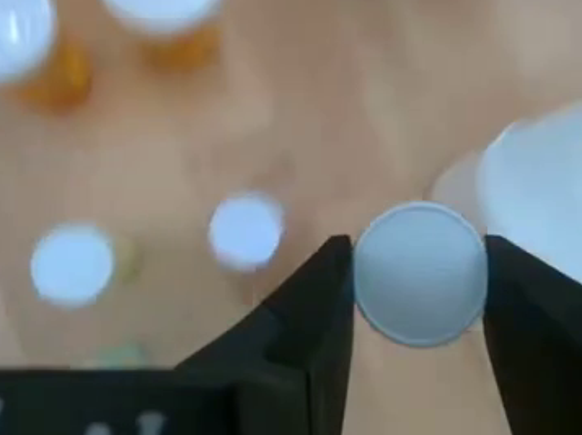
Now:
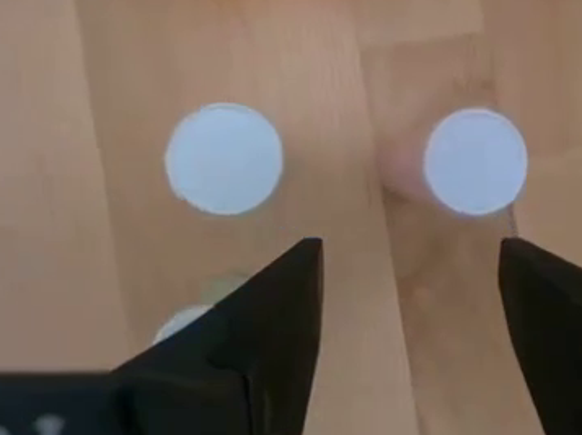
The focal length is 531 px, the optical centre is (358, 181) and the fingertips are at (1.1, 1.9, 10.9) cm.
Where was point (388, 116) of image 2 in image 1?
[215, 198]
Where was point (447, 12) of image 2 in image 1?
[245, 113]
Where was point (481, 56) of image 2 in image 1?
[277, 139]
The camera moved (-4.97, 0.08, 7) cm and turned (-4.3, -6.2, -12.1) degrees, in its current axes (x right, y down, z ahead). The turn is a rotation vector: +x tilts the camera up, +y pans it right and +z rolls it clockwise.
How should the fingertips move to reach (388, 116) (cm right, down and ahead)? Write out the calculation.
Match in image 1: (215, 198)
Lens distortion: small
Without the rotation = (215, 198) rotated by (4.3, 6.2, 12.1) degrees = (278, 135)
Disparity in x = 278 - 388 = -110 px
Pixels from centre = 278 - 358 = -80 px
Depth = (focal length * move right - pixels from centre * move ahead) / disparity = (531 * (-4.97) - (-80) * 7) / (-110) = (-2639.07 - (-560)) / (-110) = -2079.07 / (-110) = 18.9 cm
Right of the camera = (x - centre x) * depth / focal length = (388 - 358) * 18.9 / 531 = 1.1 cm
Down from the camera = (y - centre y) * depth / focal length = (116 - 181) * 18.9 / 531 = -2.3 cm
Offset = (right, down, depth) - fingertips = (1.1, -2.3, 18.9) - (1.1, 1.9, 10.9) = (0.0, -4.2, 8.0) cm
Would the fingertips close on that exact spot? no
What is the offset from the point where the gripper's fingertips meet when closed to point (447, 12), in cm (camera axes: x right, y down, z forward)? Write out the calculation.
Match in image 1: (245, 113)
Lens distortion: small
Without the rotation = (245, 113) rotated by (4.3, 6.2, 12.1) degrees = (323, 57)
Disparity in x = 323 - 447 = -124 px
Pixels from centre = 323 - 358 = -35 px
Depth = (focal length * move right - pixels from centre * move ahead) / disparity = (531 * (-4.97) - (-35) * 7) / (-124) = (-2639.07 - (-245)) / (-124) = -2394.07 / (-124) = 19.3 cm
Right of the camera = (x - centre x) * depth / focal length = (447 - 358) * 19.3 / 531 = 3.2 cm
Down from the camera = (y - centre y) * depth / focal length = (12 - 181) * 19.3 / 531 = -6.1 cm
Offset = (right, down, depth) - fingertips = (3.2, -6.1, 19.3) - (1.1, 1.9, 10.9) = (2.1, -8.0, 8.4) cm
Would the fingertips close on that exact spot? no
